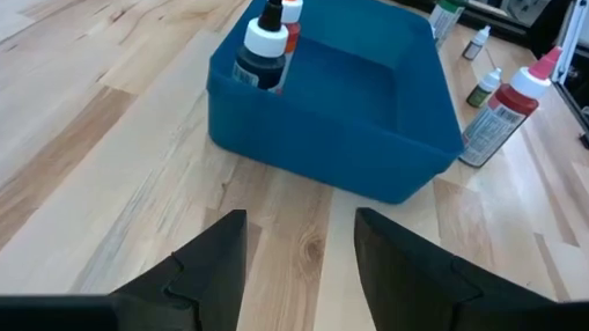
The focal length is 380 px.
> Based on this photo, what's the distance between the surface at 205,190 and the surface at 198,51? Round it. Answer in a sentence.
The segment joining the surface at 205,190 and the surface at 198,51 has a length of 7 in.
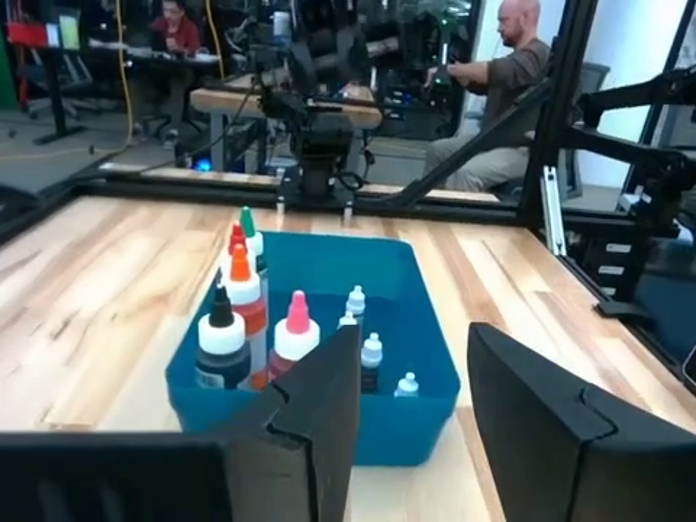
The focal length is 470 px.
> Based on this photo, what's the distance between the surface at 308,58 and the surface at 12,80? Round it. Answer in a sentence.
The segment joining the surface at 308,58 and the surface at 12,80 has a length of 189 in.
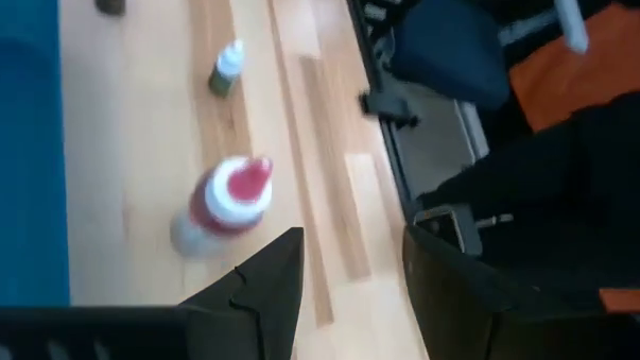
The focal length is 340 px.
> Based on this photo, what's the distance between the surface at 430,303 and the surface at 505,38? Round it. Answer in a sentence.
The segment joining the surface at 430,303 and the surface at 505,38 has a length of 63 in.
